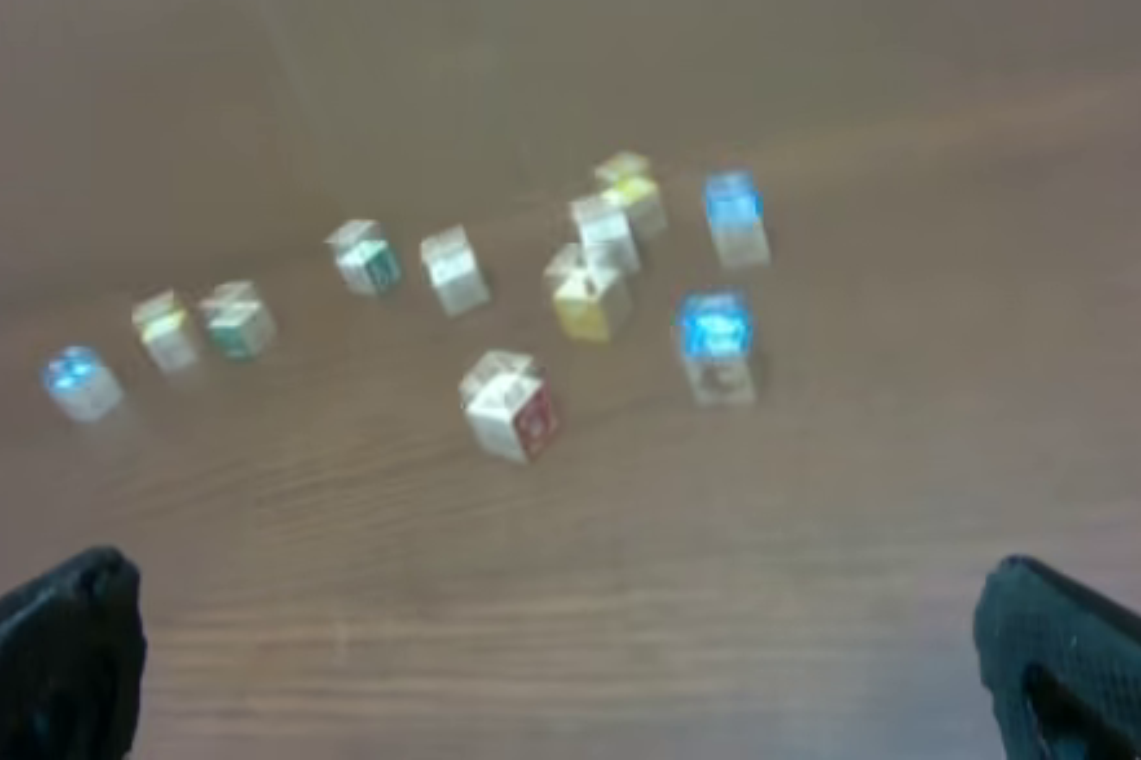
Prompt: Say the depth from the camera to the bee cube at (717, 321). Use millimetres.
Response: approximately 398 millimetres

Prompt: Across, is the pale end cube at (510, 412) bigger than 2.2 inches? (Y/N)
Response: N

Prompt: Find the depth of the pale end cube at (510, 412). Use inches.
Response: approximately 15.5 inches

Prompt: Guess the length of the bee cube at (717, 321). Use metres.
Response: approximately 0.053 metres

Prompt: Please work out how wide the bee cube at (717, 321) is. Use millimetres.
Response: approximately 33 millimetres

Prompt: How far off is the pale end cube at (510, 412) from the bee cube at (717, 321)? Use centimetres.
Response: approximately 10.6 centimetres

